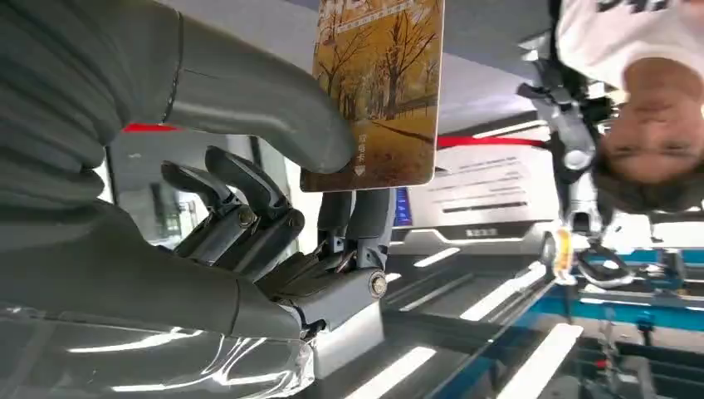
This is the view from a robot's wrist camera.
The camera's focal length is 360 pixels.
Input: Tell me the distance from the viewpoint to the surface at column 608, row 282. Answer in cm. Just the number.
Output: 172.3
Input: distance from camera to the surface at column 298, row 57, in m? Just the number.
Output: 2.688
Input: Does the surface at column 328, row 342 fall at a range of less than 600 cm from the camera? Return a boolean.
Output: true
